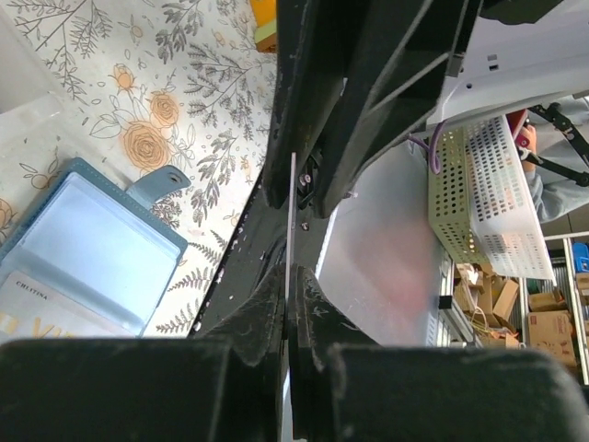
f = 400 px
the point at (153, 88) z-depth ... 0.326 m.
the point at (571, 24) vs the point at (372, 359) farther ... The point at (571, 24).
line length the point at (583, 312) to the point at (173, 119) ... 4.313 m.
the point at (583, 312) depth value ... 3.541 m.
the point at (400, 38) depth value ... 0.114 m.
